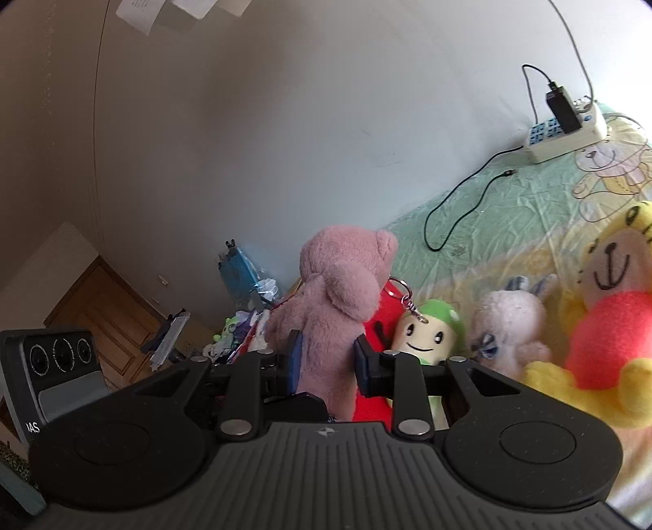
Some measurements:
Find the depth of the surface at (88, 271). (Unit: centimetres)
The depth is 217.6 centimetres.
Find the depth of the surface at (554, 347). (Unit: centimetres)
The depth is 19.5 centimetres.
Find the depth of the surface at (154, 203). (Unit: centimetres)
The depth is 120.1 centimetres.
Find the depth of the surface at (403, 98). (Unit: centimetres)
The depth is 54.5 centimetres.
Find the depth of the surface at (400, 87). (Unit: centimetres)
The depth is 53.0 centimetres.
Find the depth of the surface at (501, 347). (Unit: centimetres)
The depth is 21.5 centimetres.
